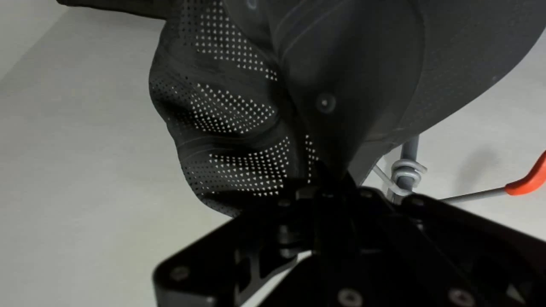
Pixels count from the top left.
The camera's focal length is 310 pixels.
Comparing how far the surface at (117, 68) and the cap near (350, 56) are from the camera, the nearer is the cap near (350, 56).
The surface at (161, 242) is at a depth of 713 mm.
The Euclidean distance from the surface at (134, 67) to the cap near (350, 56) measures 1014 mm.
